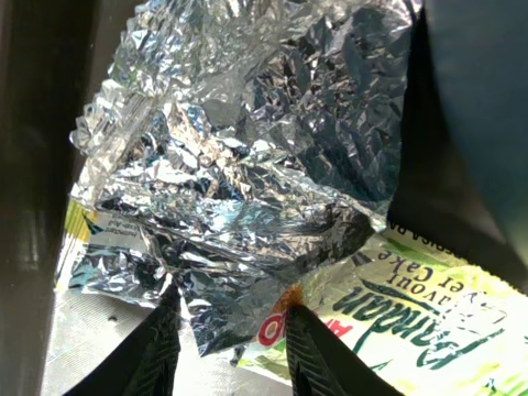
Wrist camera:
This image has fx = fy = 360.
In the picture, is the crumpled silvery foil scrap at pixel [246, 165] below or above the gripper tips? above
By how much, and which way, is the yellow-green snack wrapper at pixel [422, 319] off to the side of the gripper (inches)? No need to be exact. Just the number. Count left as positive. -2
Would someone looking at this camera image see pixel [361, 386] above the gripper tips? no
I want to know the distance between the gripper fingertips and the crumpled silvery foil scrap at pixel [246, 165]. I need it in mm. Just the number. 51
